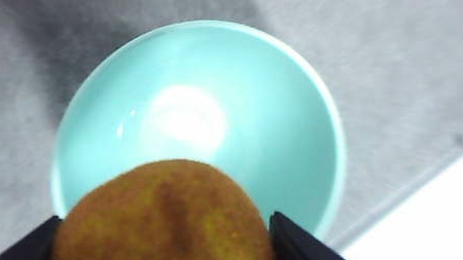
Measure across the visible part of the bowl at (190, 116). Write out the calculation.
Real size ~ 11.5 cm
Opposite edges: (64, 114), (342, 135)
Apparent size = sqrt((342 - 64)**2 + (135 - 114)**2) = 279 px
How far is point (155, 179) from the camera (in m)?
0.105
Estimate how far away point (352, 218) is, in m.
0.266
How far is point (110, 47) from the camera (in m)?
0.232
